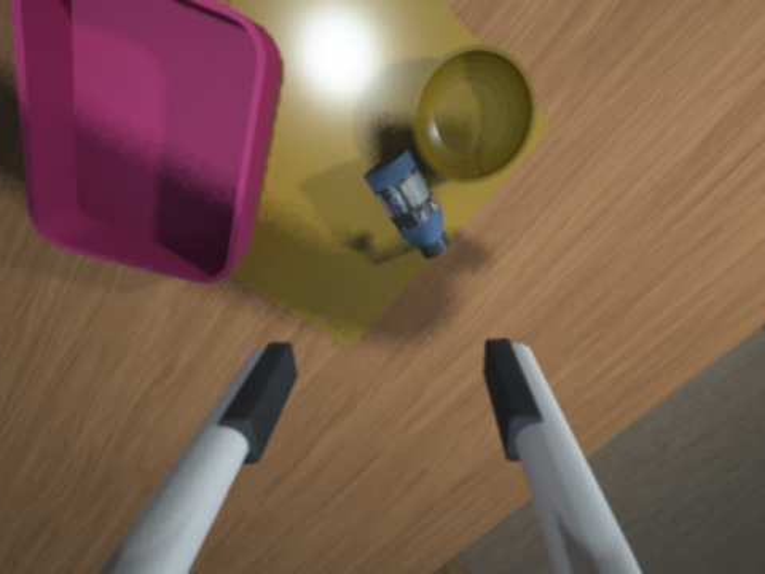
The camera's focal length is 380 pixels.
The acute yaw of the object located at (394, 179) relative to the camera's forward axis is 29°.
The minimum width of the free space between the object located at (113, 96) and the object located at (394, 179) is 8.8 cm.
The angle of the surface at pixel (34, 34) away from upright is 0°.
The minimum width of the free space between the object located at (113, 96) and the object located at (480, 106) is 11.0 cm.
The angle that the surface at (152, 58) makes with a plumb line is 90°.
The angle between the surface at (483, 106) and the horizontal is 0°.
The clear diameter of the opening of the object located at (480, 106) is 9.7 cm.
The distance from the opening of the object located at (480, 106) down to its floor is 2.5 cm.
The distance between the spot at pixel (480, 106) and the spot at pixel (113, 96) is 30.3 cm.
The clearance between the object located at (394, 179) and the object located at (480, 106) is 0.8 cm.
